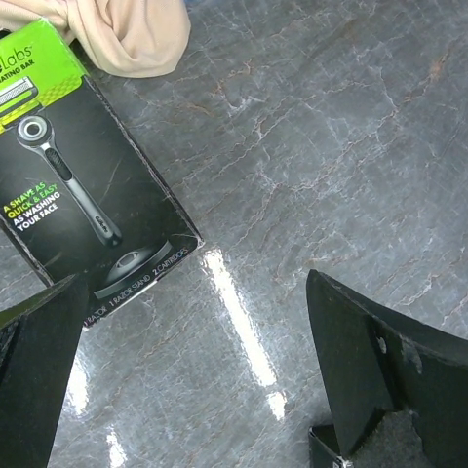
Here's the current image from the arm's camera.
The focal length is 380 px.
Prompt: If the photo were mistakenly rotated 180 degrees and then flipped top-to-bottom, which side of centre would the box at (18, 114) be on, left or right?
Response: right

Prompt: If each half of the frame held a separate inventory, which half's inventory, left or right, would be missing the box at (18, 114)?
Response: right

